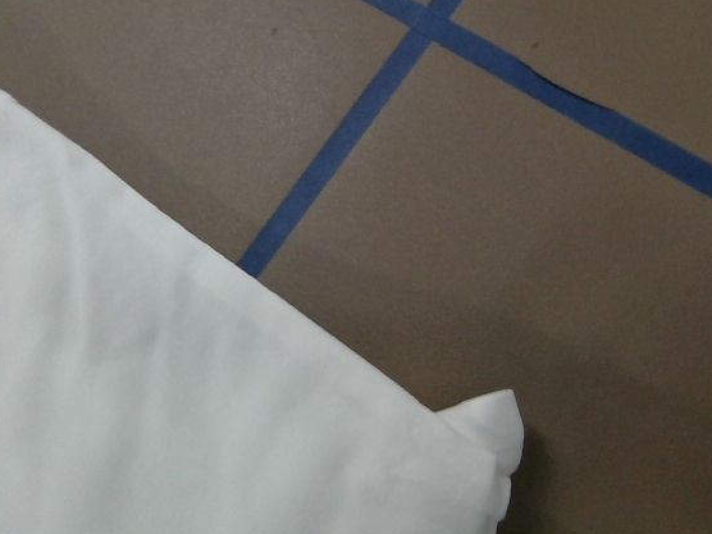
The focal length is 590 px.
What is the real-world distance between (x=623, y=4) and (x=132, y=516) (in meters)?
0.246

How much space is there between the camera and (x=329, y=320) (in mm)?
208

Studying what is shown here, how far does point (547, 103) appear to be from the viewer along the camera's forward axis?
20.5 cm

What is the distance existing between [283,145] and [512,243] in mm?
92

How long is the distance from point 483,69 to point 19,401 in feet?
0.692

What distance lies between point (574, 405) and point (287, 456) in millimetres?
93

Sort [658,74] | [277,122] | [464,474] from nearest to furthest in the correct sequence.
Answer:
1. [464,474]
2. [658,74]
3. [277,122]

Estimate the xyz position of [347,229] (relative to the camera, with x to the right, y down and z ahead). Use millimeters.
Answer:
(-3, -13, 213)

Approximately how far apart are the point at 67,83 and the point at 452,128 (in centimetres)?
16.5

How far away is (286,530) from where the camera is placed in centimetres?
18.9

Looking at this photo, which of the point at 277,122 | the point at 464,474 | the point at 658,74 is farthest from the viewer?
the point at 277,122

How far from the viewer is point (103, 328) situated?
0.722 ft

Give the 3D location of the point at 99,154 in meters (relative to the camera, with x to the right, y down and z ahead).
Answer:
(-0.105, -0.046, 0.241)

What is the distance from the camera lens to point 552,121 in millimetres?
204

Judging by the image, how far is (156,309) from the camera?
0.707 ft

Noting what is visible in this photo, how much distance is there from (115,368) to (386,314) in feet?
0.330

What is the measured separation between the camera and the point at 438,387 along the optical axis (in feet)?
0.642

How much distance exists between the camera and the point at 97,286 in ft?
0.734

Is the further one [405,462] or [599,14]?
[599,14]

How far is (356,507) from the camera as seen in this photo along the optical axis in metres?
0.183

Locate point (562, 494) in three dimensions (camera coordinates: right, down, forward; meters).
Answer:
(0.063, 0.070, 0.182)

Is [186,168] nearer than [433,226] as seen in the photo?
No

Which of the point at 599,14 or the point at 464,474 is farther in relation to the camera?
the point at 599,14
